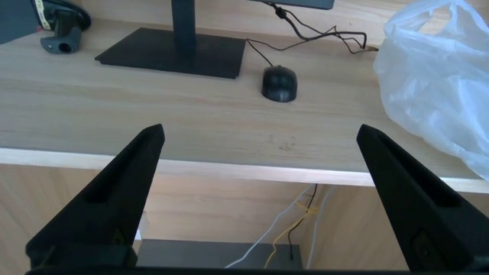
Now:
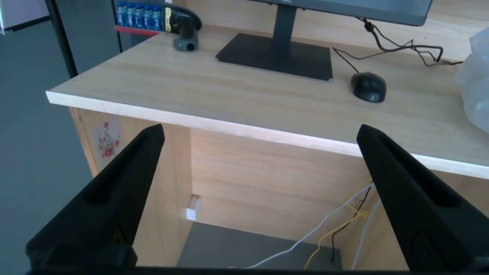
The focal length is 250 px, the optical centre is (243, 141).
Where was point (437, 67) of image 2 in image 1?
[363, 54]
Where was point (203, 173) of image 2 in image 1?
hidden
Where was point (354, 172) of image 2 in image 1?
hidden
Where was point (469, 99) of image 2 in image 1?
[385, 90]
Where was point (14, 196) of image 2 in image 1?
out of view
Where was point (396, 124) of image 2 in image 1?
[303, 127]
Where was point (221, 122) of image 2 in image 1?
[55, 154]
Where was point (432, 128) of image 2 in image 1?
[345, 129]
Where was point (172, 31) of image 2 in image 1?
[51, 29]
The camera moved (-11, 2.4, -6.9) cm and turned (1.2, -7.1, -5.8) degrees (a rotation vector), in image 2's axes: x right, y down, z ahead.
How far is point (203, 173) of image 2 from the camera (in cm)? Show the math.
Match in image 1: hidden, so can't triangulate
Estimated depth ≈ 99.4 cm
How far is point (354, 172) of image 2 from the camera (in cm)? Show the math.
Match in image 1: hidden, so can't triangulate
Estimated depth ≈ 87.9 cm
